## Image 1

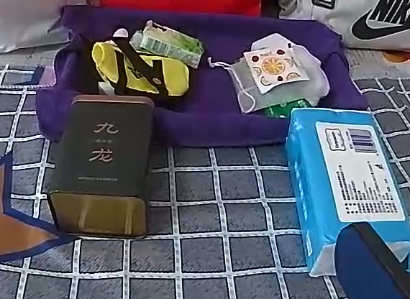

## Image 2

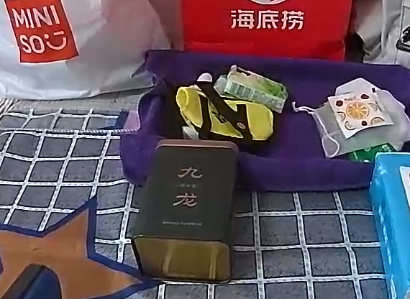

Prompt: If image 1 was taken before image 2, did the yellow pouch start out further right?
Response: no

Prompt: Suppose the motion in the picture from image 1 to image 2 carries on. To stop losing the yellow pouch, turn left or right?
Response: right

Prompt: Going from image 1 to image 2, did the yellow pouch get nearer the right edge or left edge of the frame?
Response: right edge

